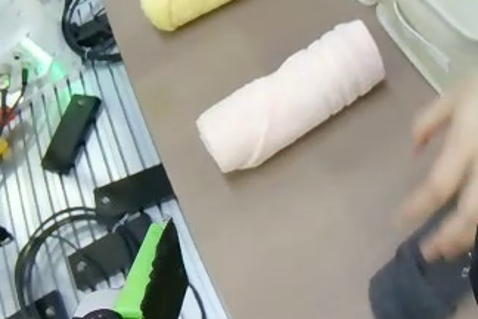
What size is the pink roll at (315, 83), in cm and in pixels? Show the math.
Actual size ≈ 21.4 cm
Opposite edges: (209, 152), (375, 45)
Apparent size = sqrt((375 - 209)^2 + (152 - 45)^2) = 197 px
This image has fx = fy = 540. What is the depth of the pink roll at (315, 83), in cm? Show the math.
Distance = focal length * actual size / apparent size = 540 * 21.4 / 197 = 58.7 cm
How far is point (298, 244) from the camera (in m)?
0.55
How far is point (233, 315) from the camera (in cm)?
52.1
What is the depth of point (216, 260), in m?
0.56
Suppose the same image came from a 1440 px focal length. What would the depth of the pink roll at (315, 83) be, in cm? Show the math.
Distance = focal length * actual size / apparent size = 1440 * 21.4 / 197 = 156.4 cm
